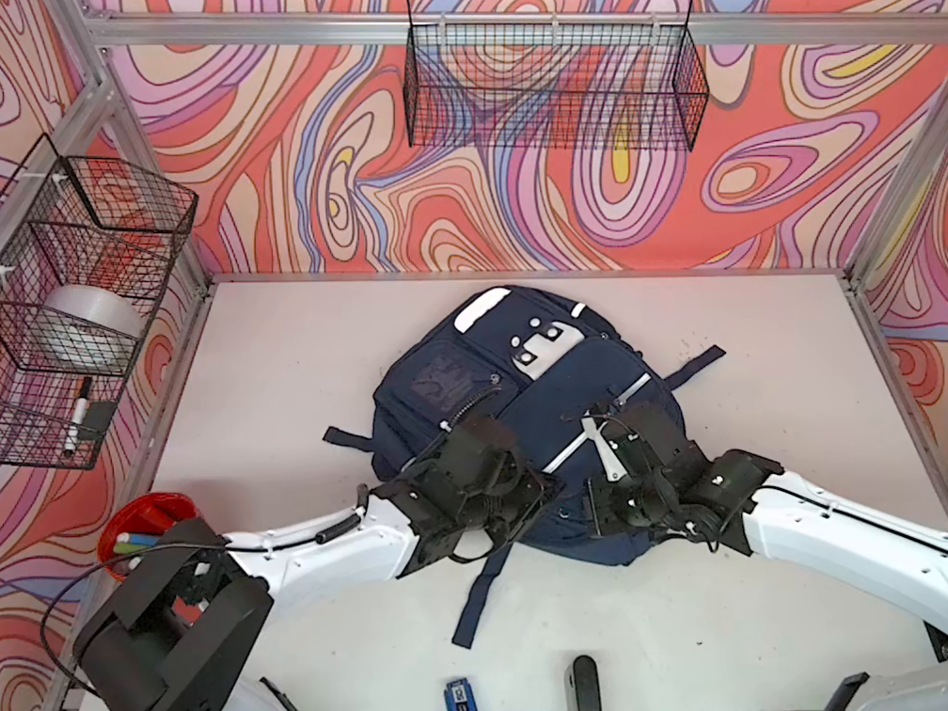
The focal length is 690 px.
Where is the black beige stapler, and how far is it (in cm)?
(583, 674), 76.2 cm
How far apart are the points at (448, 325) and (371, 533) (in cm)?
52.6
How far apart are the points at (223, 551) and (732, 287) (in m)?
1.053
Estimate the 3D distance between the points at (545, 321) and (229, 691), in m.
0.693
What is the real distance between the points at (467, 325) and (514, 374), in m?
0.122
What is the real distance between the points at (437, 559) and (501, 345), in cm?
40.1
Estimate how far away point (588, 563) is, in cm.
87.3
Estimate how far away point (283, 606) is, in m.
0.501
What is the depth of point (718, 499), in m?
0.594
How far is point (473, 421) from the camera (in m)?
0.694
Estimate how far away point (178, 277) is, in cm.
121.2
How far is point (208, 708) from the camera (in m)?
0.459
